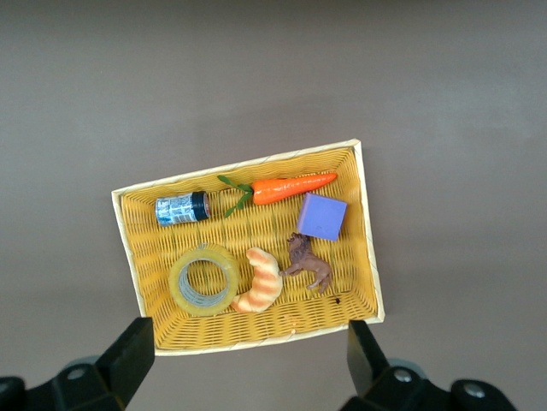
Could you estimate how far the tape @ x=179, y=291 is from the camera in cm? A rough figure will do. 54
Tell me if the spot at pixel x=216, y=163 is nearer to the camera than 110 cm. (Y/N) Y
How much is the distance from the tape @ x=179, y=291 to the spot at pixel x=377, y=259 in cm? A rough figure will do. 34
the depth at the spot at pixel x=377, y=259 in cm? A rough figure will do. 57
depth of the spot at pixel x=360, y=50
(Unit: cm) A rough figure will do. 54
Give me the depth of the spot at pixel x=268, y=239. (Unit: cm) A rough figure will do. 57
